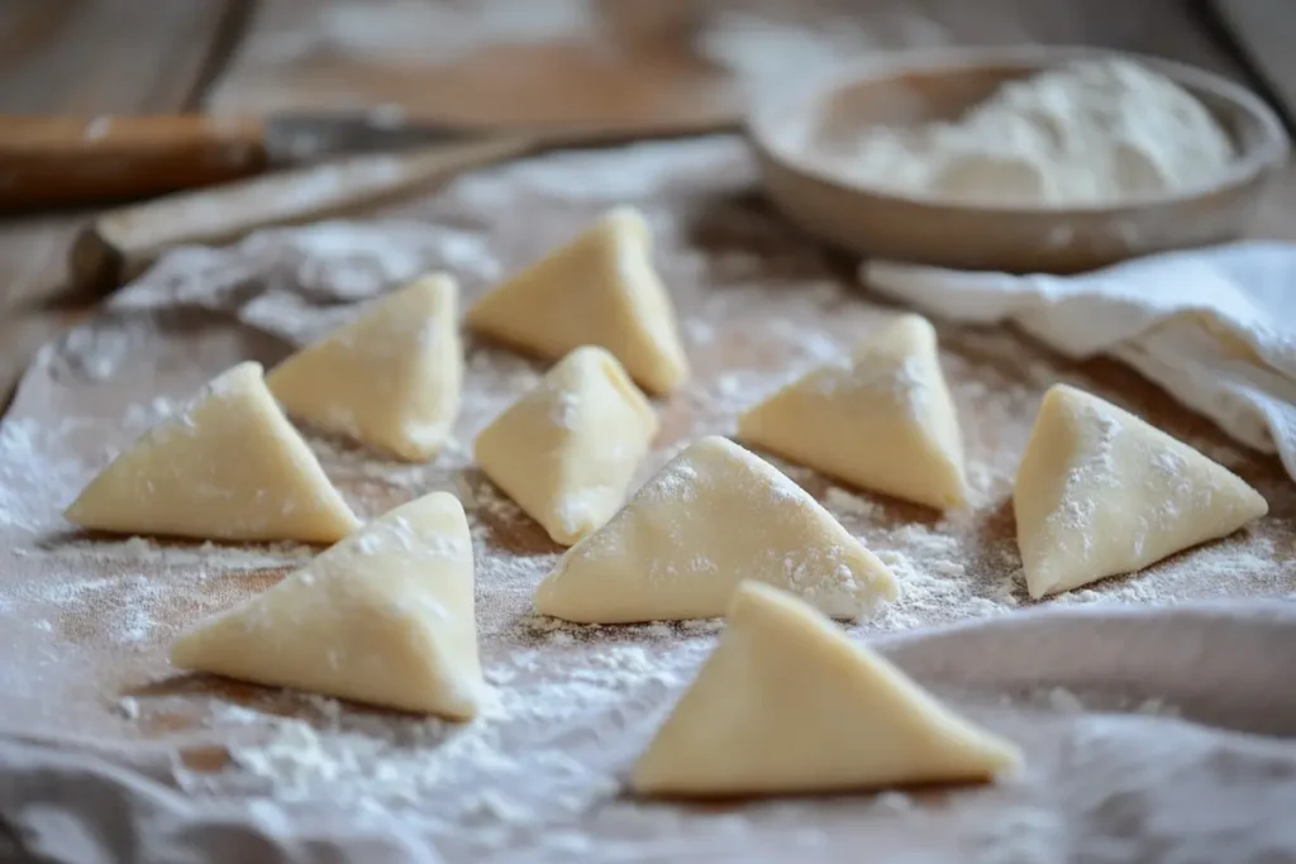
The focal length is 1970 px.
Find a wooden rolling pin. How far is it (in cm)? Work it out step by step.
Location: (311, 184)
Opposite edges: (72, 247), (737, 122)
Size in the image = √((737 − 72)² + (247 − 122)²) = 677 px
Real size ≈ 23.2 cm
Depth = focal length × real size ÷ size in the image = 1970 × 23.2 ÷ 677 = 67.5 cm
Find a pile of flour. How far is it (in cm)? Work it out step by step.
Location: (1057, 142)
Opposite edges: (847, 165), (1220, 125)
Size in the image = √((1220 − 847)² + (165 − 125)²) = 375 px
Real size ≈ 12.5 cm
Depth = focal length × real size ÷ size in the image = 1970 × 12.5 ÷ 375 = 65.7 cm
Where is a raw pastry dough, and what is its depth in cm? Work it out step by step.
Location: (806, 715)
Opposite edges: (679, 703), (1020, 754)
Size in the image = √((1020 − 679)² + (754 − 703)²) = 345 px
Real size ≈ 7.8 cm
Depth = focal length × real size ÷ size in the image = 1970 × 7.8 ÷ 345 = 44.5 cm
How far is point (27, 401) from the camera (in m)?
0.576
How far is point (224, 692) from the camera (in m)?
0.476
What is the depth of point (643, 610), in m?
0.496
